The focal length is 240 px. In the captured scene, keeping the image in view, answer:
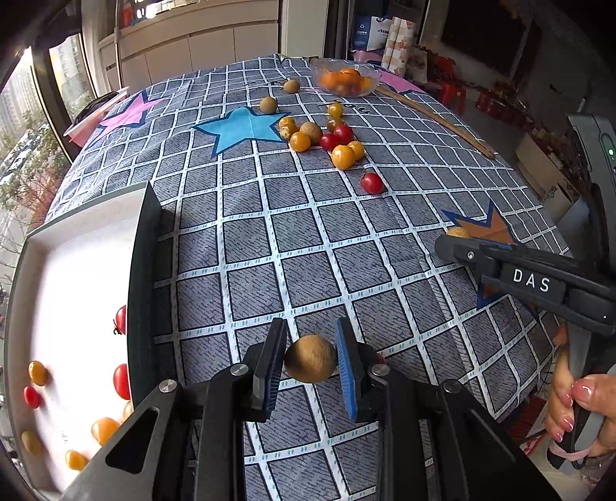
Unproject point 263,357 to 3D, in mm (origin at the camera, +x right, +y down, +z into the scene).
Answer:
(-18, 37, 87)

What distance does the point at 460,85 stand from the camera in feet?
4.965

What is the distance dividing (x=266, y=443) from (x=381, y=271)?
0.140 metres

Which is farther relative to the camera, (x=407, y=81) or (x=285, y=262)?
(x=407, y=81)

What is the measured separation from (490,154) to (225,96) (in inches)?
17.90

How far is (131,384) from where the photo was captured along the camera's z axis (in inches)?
3.35

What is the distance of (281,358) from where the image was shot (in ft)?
0.328

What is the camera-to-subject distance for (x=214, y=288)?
153 mm

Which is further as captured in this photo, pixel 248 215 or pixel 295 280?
pixel 248 215

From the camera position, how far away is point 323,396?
125mm

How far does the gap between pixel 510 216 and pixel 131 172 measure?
1.576ft

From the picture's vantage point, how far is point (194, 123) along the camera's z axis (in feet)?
0.880

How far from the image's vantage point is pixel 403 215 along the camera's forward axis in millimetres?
198

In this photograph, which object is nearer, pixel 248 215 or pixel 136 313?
pixel 136 313

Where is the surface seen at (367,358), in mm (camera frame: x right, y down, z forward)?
(23, 39, 90)

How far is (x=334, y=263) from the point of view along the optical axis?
0.171 m

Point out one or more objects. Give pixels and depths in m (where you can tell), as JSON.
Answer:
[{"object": "brown round fruit", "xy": [310, 363], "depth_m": 0.102}, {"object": "white tray", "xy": [77, 254]}]

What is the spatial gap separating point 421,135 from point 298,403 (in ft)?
1.185
